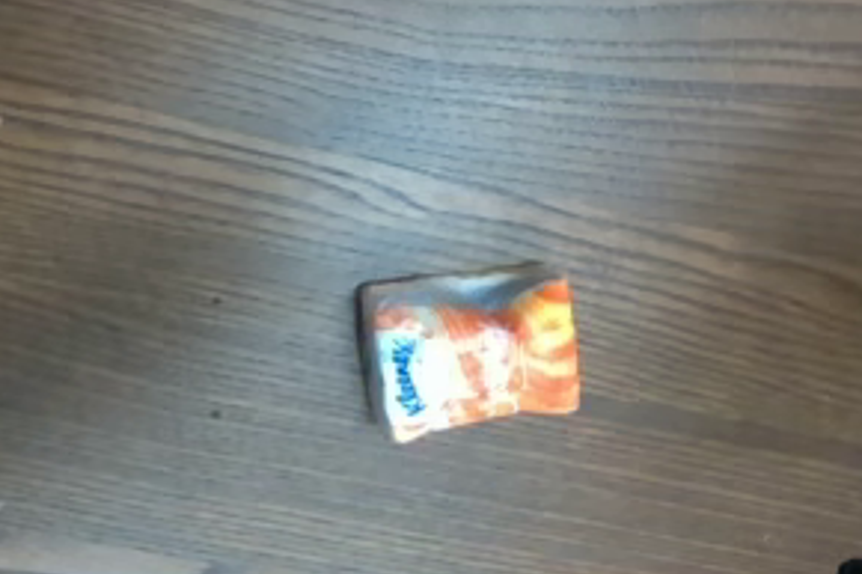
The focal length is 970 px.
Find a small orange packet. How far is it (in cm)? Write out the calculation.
Location: (468, 334)
Edges: (367, 365), (573, 337)
Apparent span = √((573 − 367)² + (365 − 337)²) = 208 px
Real span ≈ 7.4 cm
Distance = focal length × real span / apparent span = 970 × 7.4 / 208 = 34.5 cm
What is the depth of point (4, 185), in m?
0.341
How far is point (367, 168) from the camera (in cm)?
35.9
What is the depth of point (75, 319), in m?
0.350
